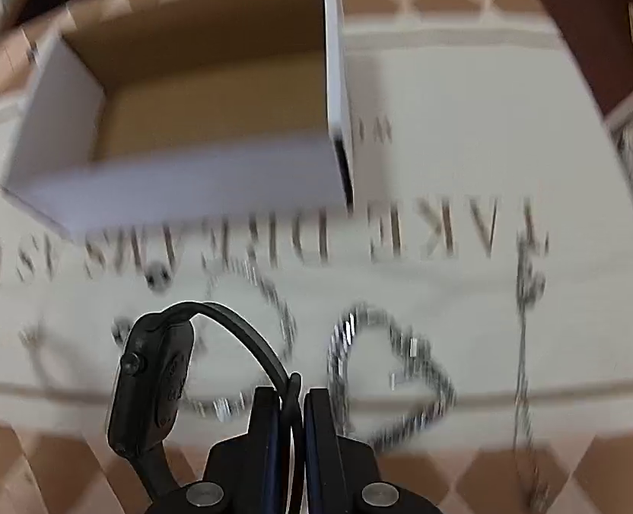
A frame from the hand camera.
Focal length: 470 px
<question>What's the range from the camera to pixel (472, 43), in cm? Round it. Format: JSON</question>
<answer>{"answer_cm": 28}</answer>
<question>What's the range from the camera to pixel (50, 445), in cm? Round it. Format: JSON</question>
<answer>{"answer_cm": 22}</answer>
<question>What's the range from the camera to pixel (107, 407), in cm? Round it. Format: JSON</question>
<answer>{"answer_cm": 23}</answer>
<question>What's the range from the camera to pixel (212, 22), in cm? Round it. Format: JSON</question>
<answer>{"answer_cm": 26}</answer>
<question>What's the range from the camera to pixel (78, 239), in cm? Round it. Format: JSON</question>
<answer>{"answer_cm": 27}</answer>
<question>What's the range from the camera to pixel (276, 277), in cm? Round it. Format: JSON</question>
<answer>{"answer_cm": 24}</answer>
